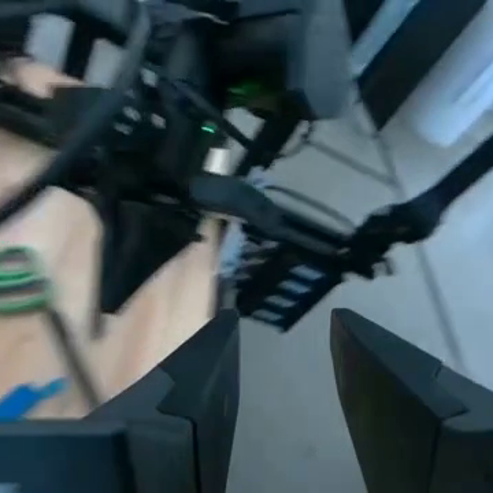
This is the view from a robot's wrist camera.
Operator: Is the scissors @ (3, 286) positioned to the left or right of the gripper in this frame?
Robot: Left.
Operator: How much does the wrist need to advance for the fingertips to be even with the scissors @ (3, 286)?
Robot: 0.285 meters.
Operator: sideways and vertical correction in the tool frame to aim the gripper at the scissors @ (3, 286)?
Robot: 0.243 meters left; 0.120 meters down.
